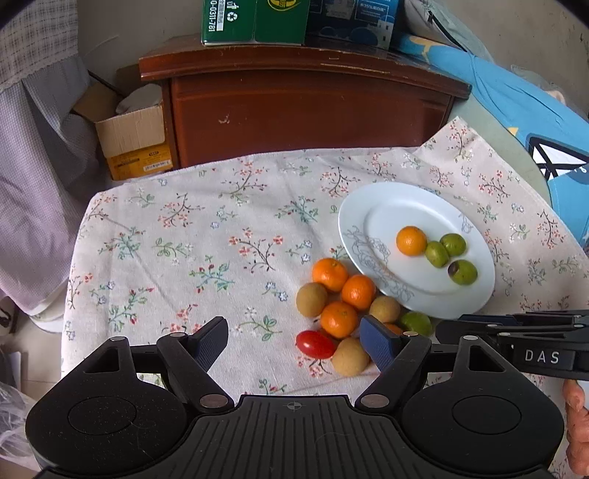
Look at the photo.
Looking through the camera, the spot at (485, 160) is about 0.345m away.
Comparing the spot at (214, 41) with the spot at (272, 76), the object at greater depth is the spot at (272, 76).
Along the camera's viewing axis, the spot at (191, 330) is 0.210m out.
